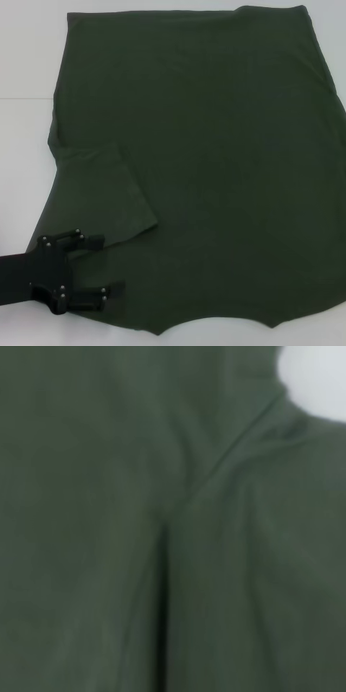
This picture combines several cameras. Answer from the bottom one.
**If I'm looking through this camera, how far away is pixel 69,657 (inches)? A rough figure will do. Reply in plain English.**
The z-distance from the camera to pixel 69,657 is 9 in.

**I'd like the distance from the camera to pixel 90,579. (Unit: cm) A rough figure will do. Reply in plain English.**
Measured from the camera, pixel 90,579 is 23 cm away.

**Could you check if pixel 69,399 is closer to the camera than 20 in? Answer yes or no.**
Yes.

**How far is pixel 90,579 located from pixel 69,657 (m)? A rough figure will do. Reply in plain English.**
The segment joining pixel 90,579 and pixel 69,657 has a length of 0.03 m.

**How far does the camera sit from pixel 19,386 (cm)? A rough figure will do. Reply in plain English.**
In camera coordinates, pixel 19,386 has a depth of 27 cm.

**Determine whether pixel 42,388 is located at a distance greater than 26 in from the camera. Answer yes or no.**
No.

